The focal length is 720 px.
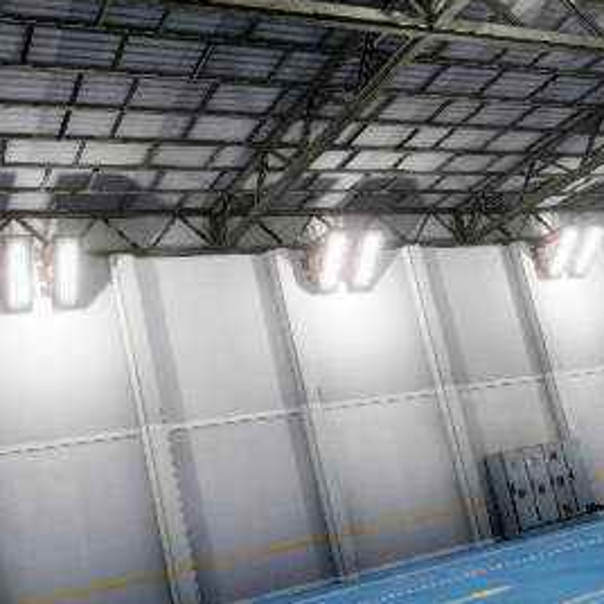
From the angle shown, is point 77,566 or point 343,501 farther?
point 343,501

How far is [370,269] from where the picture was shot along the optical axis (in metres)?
18.9

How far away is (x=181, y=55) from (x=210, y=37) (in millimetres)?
597

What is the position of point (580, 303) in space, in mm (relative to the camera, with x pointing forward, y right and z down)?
(23113, 8059, 274)

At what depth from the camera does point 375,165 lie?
18.0m

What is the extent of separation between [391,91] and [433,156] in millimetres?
3695

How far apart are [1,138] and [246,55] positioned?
446 centimetres

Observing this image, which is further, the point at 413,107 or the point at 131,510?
the point at 413,107

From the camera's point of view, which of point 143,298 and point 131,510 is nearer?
point 131,510

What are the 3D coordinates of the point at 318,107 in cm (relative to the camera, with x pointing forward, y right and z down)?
(1472, 20, -355)

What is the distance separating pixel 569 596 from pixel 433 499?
867 centimetres

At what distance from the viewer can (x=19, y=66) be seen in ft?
36.7

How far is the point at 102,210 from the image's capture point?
16.3 m

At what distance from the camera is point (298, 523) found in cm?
1594

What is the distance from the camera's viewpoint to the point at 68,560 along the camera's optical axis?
13.1 metres

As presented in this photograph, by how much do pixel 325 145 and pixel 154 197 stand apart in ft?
15.0

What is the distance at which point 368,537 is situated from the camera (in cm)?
1671

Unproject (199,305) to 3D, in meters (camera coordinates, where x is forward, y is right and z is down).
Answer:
(16.70, -2.42, 0.15)

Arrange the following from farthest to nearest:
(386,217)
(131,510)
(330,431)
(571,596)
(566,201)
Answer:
(566,201)
(386,217)
(330,431)
(131,510)
(571,596)

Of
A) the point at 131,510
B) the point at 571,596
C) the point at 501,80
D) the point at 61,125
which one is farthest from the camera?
the point at 501,80

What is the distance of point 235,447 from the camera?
15851mm

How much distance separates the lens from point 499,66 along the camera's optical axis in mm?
15162

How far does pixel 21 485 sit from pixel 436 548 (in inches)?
397
